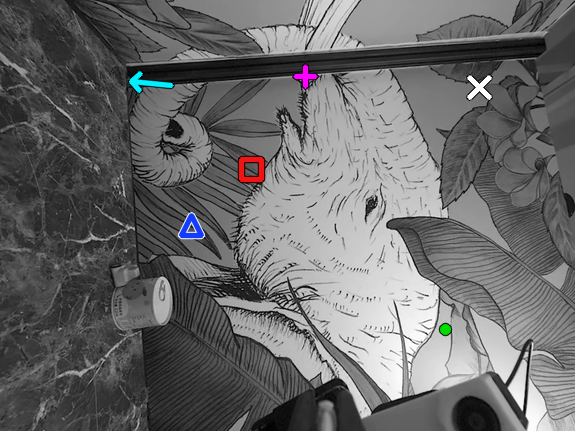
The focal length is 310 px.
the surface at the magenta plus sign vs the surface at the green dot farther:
the surface at the magenta plus sign
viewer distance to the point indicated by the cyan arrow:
28.9 in
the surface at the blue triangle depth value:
27.8 in
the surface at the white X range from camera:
28.3 in
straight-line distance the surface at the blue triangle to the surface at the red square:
6.8 in
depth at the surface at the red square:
28.3 in
